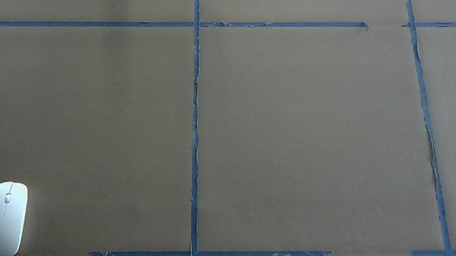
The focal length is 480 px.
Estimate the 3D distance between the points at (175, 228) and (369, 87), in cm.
41.4
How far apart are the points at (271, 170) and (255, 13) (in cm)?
29.4
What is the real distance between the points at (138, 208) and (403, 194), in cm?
43.3
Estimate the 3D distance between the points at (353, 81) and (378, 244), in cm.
27.5
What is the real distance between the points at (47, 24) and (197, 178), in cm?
39.8
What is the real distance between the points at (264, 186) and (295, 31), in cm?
29.2
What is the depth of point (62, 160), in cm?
81.2
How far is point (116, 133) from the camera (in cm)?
82.8
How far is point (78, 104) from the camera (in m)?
0.847
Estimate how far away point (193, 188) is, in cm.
79.2
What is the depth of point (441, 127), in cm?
83.1
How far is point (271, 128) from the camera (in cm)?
82.8
